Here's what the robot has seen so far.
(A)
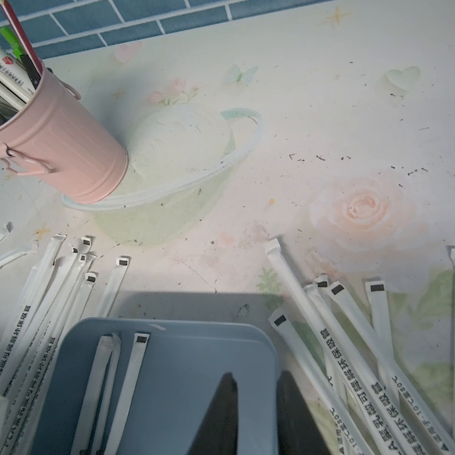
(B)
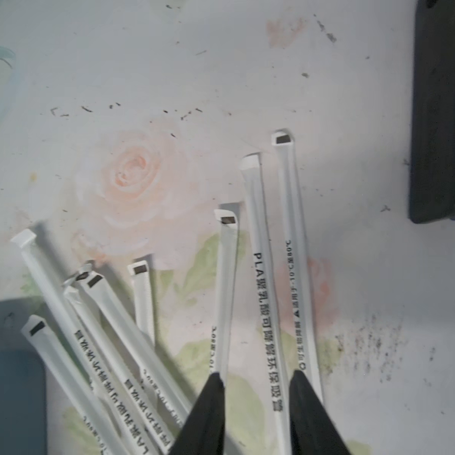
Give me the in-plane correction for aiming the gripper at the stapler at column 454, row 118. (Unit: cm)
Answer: Roughly 11.5 centimeters to the right and 7.9 centimeters up.
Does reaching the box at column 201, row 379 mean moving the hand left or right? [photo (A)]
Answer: Pretty sure it's left.
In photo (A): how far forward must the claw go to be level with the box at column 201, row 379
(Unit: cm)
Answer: About 8.3 centimeters.
